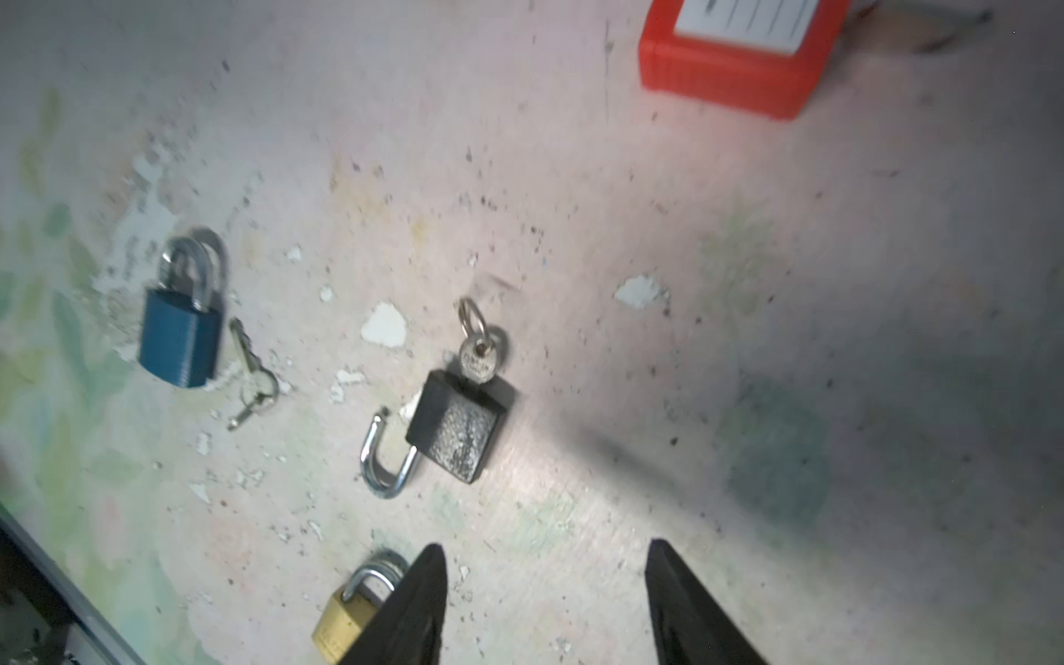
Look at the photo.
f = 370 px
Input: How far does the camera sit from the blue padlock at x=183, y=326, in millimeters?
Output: 171 mm.
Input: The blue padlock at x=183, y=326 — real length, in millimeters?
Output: 63 mm.
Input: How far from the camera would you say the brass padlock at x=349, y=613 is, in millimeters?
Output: 160 mm.
